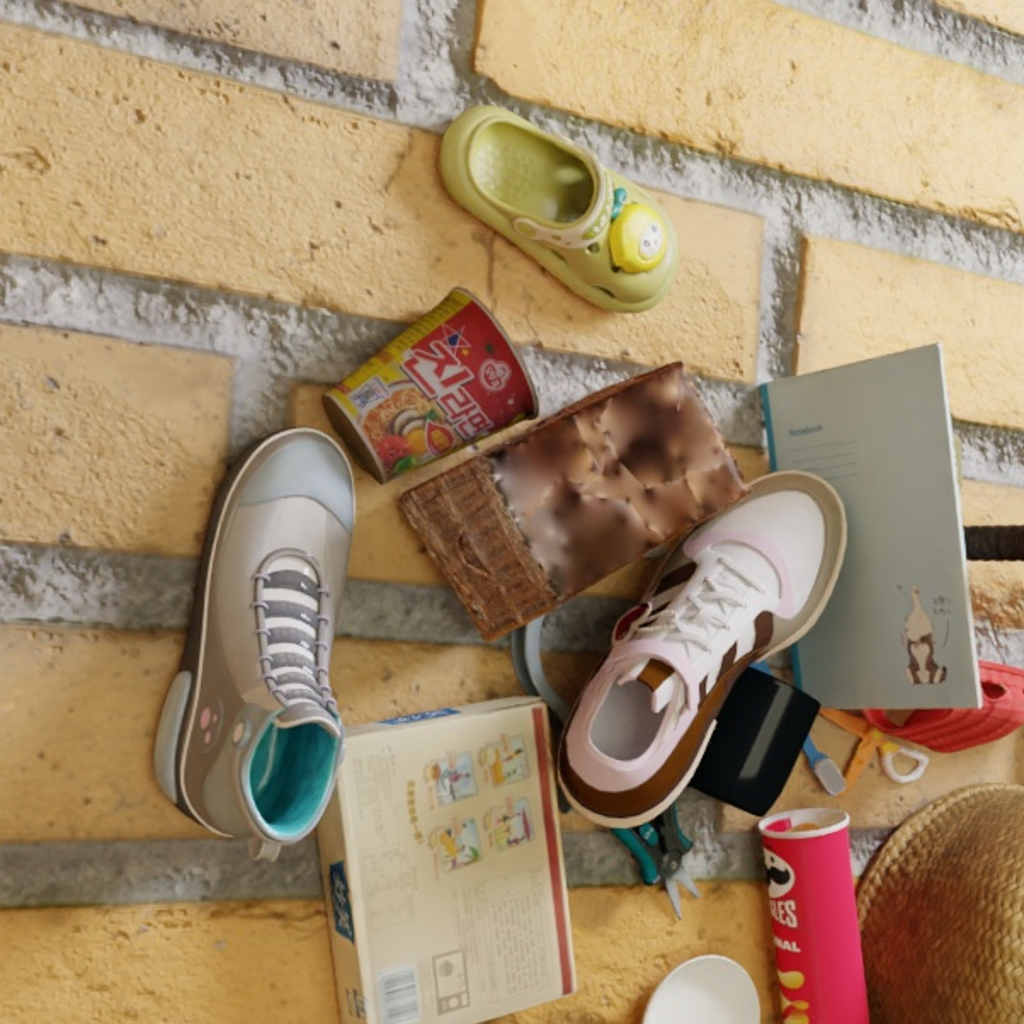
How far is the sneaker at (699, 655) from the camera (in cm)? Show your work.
Edges: (825, 482), (571, 805)
Real span across the line of sight ≈ 27.8 cm
Apparent span = √((825 - 571)² + (805 - 482)²) = 411 px
Focal length ≈ 1560 px
Depth = focal length × real span / apparent span = 1560 × 27.8 / 411 = 105.5 cm
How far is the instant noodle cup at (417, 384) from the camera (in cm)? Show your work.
Edges: (345, 440), (508, 342)
Real span across the line of sight ≈ 12.2 cm
Apparent span = √((508 - 345)² + (440 - 342)²) = 190 px
Depth = focal length × real span / apparent span = 1560 × 12.2 / 190 = 100.2 cm
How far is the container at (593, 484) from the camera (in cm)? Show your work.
Edges: (439, 571), (716, 427)
Real span across the line of sight ≈ 20.8 cm
Apparent span = √((716 - 439)² + (571 - 427)²) = 312 px
Depth = focal length × real span / apparent span = 1560 × 20.8 / 312 = 104.0 cm
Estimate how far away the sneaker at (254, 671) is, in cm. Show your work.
Edges: (325, 432), (224, 838)
Real span across the line of sight ≈ 24.8 cm
Apparent span = √((325 - 224)² + (838 - 432)²) = 418 px
Depth = focal length × real span / apparent span = 1560 × 24.8 / 418 = 92.6 cm
